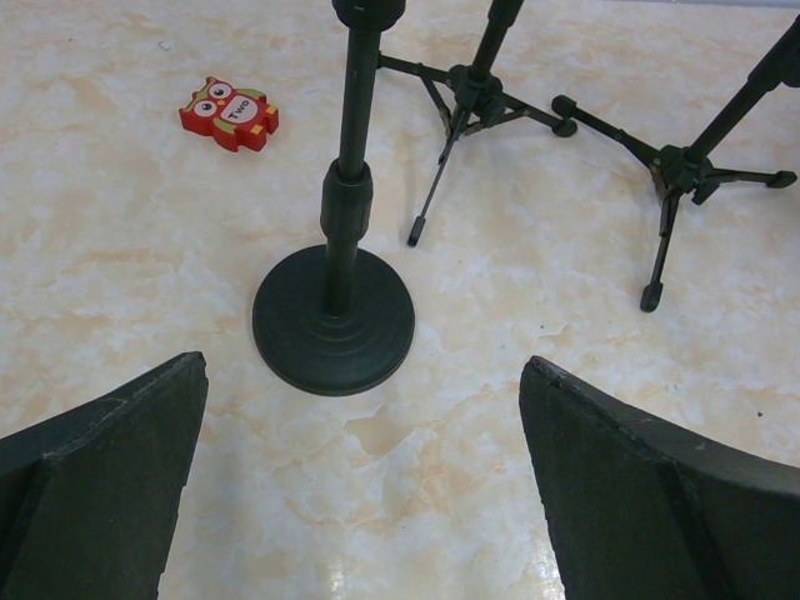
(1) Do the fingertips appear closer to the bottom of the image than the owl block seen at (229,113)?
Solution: yes
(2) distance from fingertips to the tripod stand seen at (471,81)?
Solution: approximately 0.328 m
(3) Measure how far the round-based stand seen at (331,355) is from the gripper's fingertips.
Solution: approximately 0.199 m
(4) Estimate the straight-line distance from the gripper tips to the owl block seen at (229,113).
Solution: approximately 0.347 m
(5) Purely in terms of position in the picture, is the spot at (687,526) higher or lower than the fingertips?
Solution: lower
